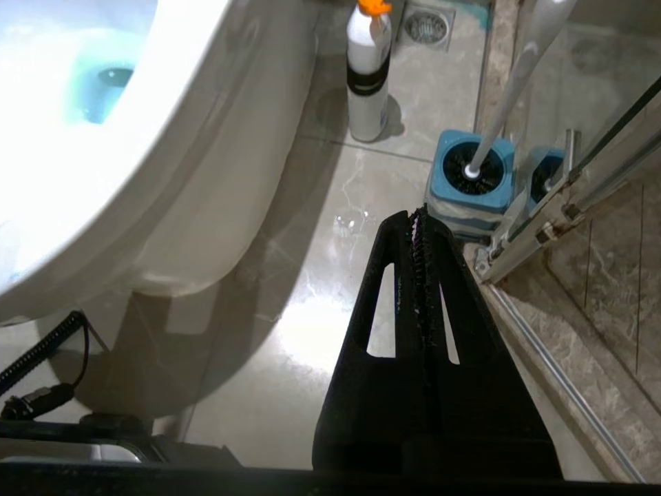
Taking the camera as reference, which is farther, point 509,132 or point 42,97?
point 509,132

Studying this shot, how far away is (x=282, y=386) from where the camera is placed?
58.9cm

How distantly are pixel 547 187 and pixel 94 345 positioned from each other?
0.611 meters

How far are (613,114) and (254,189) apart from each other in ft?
1.284

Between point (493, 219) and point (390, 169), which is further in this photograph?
point (390, 169)

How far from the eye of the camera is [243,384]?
596 mm

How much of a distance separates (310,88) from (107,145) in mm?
478

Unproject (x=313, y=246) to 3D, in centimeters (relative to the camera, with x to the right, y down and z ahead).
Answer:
(-2.4, -0.2, 65.5)

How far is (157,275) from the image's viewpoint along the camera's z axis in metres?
0.520

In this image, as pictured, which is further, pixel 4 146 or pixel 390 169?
pixel 390 169

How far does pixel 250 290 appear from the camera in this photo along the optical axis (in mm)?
641

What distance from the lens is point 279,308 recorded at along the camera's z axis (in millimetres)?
628

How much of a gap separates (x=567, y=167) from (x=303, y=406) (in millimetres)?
421

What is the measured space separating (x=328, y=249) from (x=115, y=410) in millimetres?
352

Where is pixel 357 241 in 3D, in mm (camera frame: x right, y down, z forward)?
(41, -10, 652)

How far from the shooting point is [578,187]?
359 mm

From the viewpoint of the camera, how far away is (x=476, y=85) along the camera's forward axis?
723 millimetres

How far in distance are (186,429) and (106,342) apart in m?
0.171

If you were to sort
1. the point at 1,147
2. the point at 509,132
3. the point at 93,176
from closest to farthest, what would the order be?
the point at 93,176
the point at 1,147
the point at 509,132

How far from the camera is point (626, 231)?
59.9 centimetres

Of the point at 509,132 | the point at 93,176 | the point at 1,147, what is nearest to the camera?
the point at 93,176

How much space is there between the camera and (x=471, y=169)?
0.541 meters

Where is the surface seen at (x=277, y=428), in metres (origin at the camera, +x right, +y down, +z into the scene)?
(-0.067, 0.230, 0.571)
